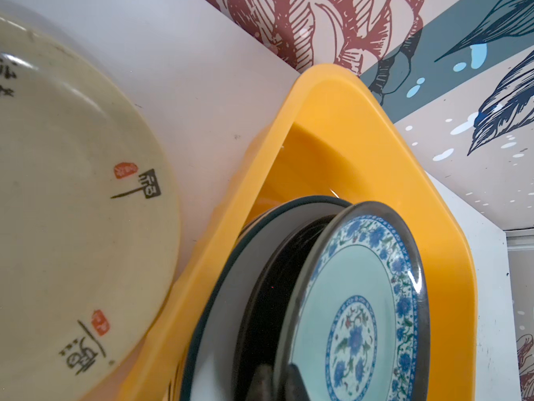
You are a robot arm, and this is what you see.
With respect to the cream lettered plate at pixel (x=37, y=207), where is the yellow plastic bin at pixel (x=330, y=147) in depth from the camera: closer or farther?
Farther.
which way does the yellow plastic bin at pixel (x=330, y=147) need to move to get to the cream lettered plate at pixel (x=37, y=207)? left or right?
Left.
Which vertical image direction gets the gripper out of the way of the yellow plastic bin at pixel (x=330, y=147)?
Down.
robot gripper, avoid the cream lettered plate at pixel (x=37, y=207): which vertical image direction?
Down.
